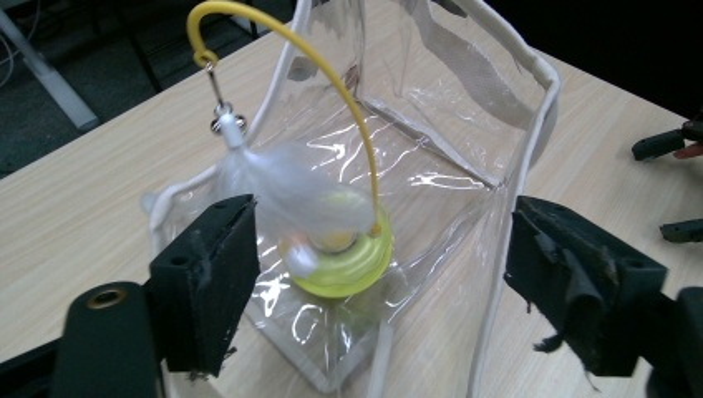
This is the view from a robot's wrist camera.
> How far is the toy at (345, 249) from where the picture was taken? Report lengths in centimeters. Round it.
26 cm
> how far away is the surface at (214, 47) from the camera in this shot
Report lengths in centimeters. Round it.
148 cm
> Compute the depth difference, the surface at (33, 19) minus the surface at (373, 257). Report lengths in centimeters. Round it.
121 cm
> Which one's nearer, the surface at (647, 320) or the surface at (325, 116)?
The surface at (647, 320)
> Does the surface at (516, 241) or the surface at (17, 262) sit farther from the camera?
The surface at (17, 262)
